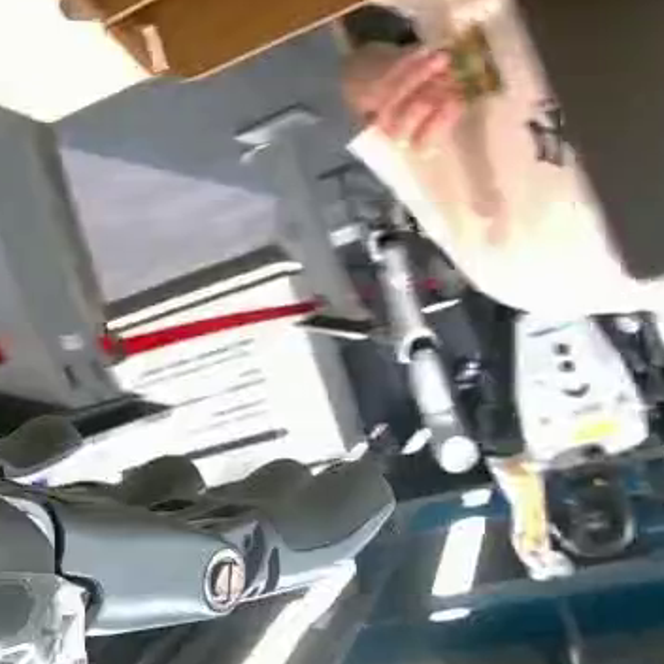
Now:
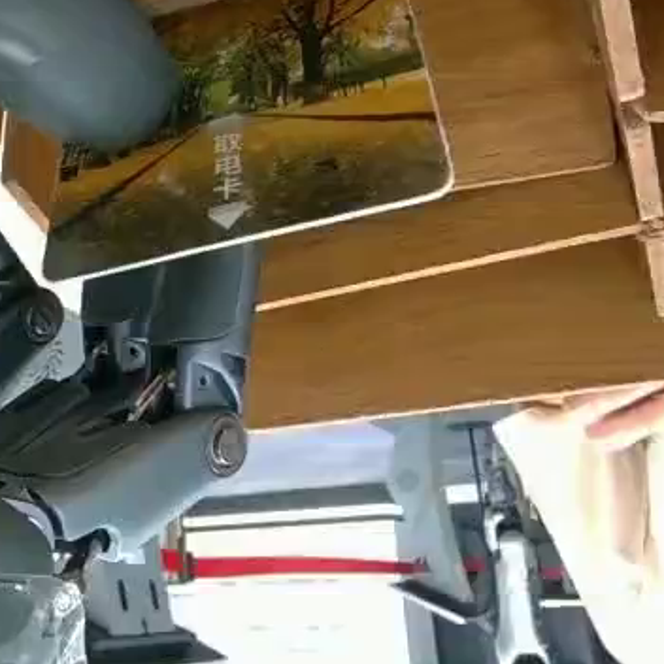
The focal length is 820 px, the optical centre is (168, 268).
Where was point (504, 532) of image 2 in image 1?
[383, 244]
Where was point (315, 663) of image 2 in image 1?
[248, 411]
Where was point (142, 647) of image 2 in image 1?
[99, 414]
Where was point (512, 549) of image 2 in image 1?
[392, 257]
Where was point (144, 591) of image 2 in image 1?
[88, 370]
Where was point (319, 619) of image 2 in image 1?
[243, 378]
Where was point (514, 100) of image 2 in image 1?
out of view
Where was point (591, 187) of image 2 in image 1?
out of view
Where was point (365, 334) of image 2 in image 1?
out of view
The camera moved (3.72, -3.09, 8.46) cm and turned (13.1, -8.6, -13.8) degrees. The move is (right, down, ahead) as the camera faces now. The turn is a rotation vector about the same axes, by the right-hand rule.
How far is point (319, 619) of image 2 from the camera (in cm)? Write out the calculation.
Match in image 1: (243, 378)
Lens distortion: small
With the camera's turn undone = (243, 378) rotated by (-13.1, 8.6, 13.8) degrees = (323, 614)
Disparity in y = 614 − 619 = -5 px, too small to triangulate
Depth ≈ 728.4 cm
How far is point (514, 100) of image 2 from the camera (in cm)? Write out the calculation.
Match in image 1: out of view, so can't triangulate
Depth ≈ 14.7 cm
